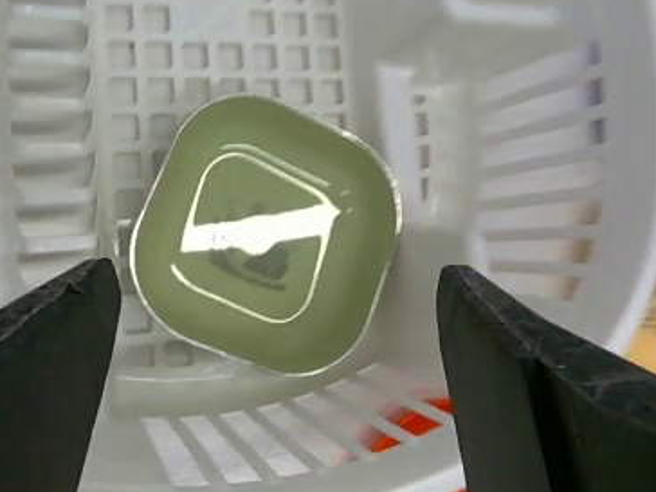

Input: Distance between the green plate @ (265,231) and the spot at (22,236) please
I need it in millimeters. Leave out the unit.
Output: 132
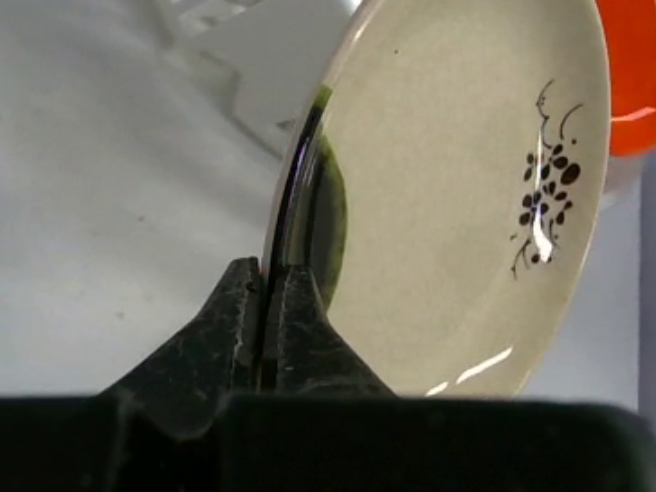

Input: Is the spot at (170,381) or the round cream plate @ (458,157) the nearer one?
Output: spot at (170,381)
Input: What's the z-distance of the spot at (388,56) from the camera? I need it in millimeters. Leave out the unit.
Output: 166
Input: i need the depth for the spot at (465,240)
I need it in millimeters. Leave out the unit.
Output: 219
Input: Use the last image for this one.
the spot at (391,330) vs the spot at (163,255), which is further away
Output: spot at (163,255)
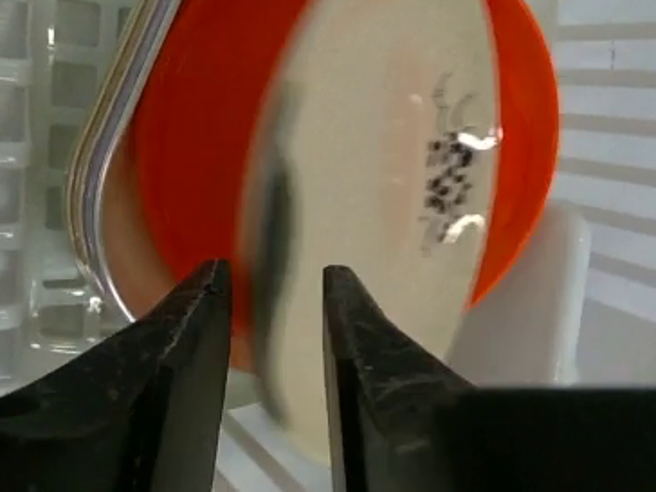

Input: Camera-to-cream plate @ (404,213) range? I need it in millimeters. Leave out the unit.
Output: 243
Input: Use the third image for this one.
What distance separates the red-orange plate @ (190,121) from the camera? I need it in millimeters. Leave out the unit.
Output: 197
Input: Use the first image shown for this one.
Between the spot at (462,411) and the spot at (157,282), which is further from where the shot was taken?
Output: spot at (157,282)
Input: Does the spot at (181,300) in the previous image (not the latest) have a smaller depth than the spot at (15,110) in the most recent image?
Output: No.
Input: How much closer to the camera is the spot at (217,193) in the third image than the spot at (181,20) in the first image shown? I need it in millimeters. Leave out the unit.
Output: 212
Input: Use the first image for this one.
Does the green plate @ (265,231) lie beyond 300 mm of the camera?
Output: Yes.
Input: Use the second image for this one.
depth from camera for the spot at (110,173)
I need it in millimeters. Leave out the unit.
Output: 388
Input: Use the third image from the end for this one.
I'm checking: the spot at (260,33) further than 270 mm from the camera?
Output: Yes.
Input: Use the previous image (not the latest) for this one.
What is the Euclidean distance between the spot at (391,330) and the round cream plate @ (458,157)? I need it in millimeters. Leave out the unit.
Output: 53
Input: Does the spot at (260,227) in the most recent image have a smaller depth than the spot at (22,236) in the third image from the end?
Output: Yes.
